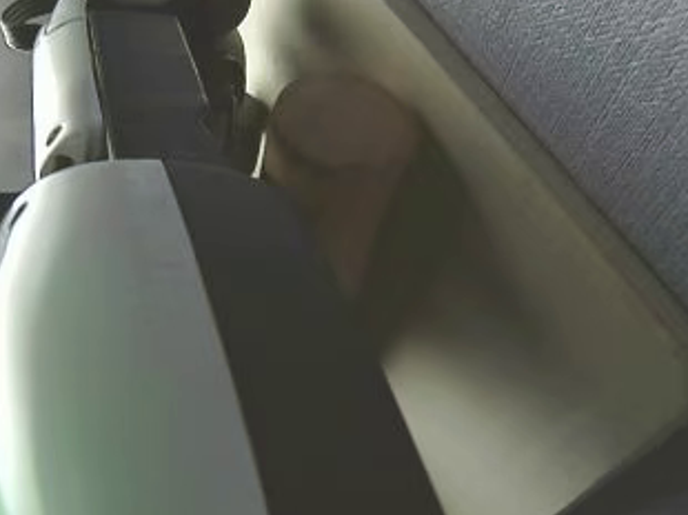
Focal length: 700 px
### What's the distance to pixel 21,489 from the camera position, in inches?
2 in.

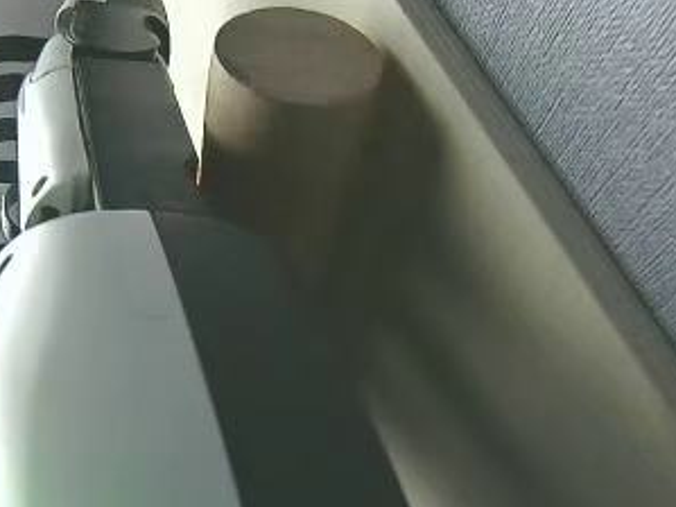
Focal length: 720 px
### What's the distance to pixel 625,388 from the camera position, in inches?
3 in.

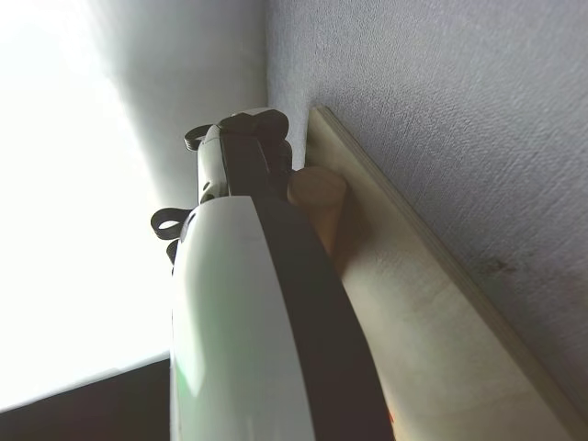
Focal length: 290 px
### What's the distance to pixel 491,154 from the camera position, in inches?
3 in.

